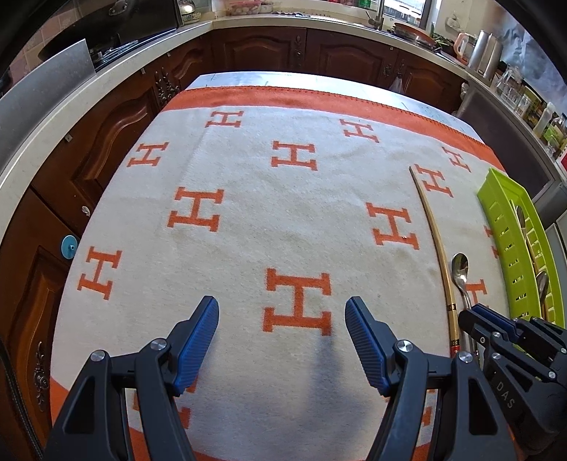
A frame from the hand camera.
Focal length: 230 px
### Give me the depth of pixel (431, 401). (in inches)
Approximately 4.1 inches.

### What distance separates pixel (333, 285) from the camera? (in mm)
155 millimeters or so.

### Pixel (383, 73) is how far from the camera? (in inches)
Approximately 27.1 inches.

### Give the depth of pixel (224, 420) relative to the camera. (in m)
Pixel (224, 420) sits about 0.101 meters away.

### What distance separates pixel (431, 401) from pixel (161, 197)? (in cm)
That's roughly 29.2 centimeters.

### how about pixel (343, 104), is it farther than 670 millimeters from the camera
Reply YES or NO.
NO

